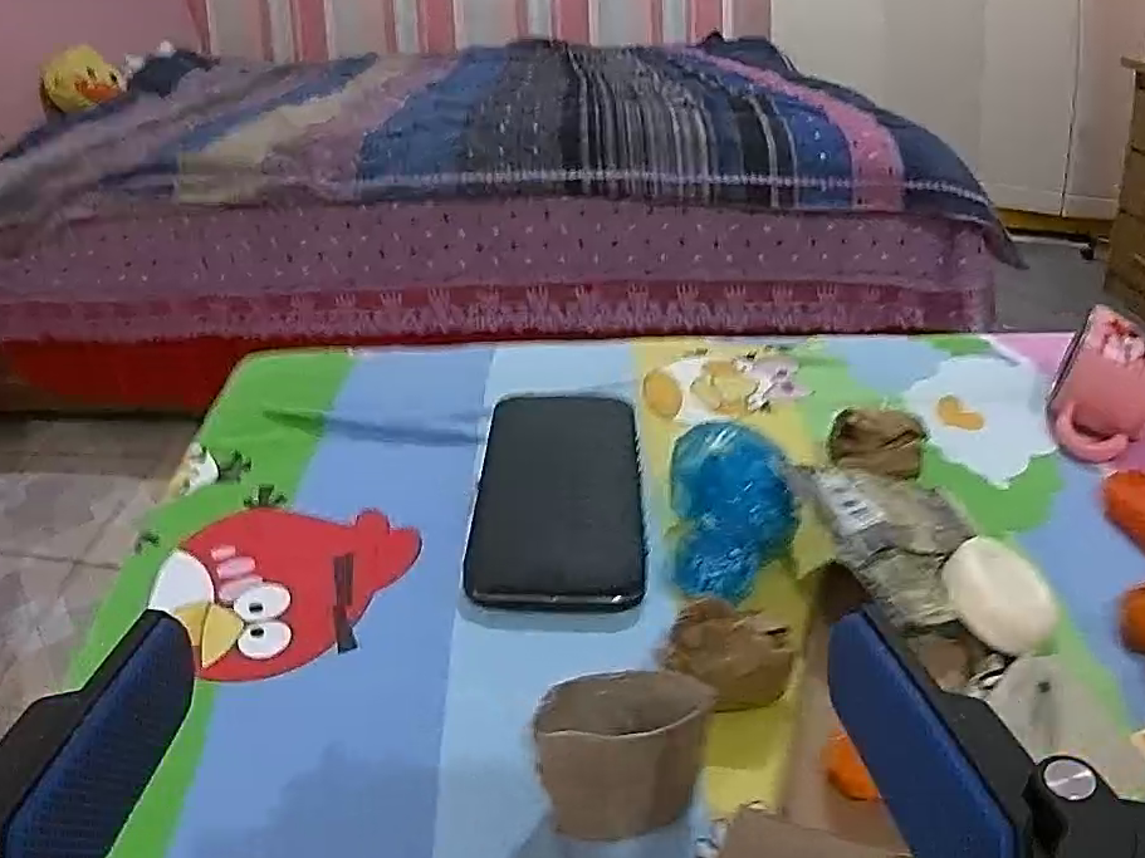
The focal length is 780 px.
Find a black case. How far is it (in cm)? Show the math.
Pixel: (557, 528)
Endpoints: (475, 504), (641, 504)
Span in the image = 641 − 475 = 166 px
Physical span ≈ 7.9 cm
Depth = focal length × physical span ÷ span in the image = 780 × 7.9 ÷ 166 = 37.1 cm
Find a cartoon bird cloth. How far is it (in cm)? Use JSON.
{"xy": [270, 589], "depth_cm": 34.4}
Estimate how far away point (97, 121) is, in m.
1.806
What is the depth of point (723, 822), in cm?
23.0
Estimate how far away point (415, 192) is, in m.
1.131
